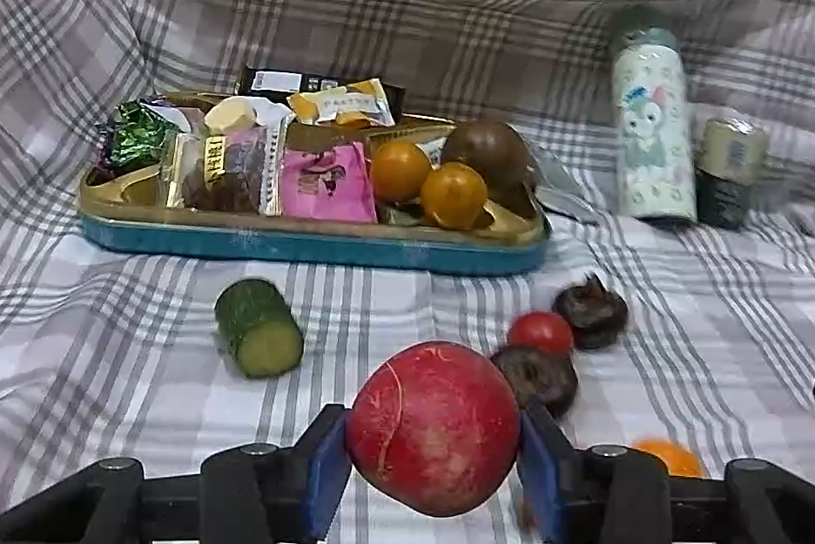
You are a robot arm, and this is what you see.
Were this image turned on its side clockwise, would the orange @ x=455, y=193 be shown above or below the patterned bottle @ x=653, y=158? Answer: above
Pushing the small red tomato @ x=547, y=331 leftward: does that bring it nearer the image centre? Answer: yes
To bring the orange @ x=455, y=193 into the middle of the view after focusing on the patterned bottle @ x=653, y=158, should I tell the operator to pan left or right? Answer: left
If two balls were rolled at equal speed straight from the camera, one to the patterned bottle @ x=653, y=158 and one to the small red tomato @ x=547, y=331, which object would be hit first, the small red tomato @ x=547, y=331 or the patterned bottle @ x=653, y=158? Answer: the small red tomato
Which has less clearance from the photo's bottom edge, the orange @ x=455, y=193 or the small red tomato @ x=547, y=331? Answer: the small red tomato
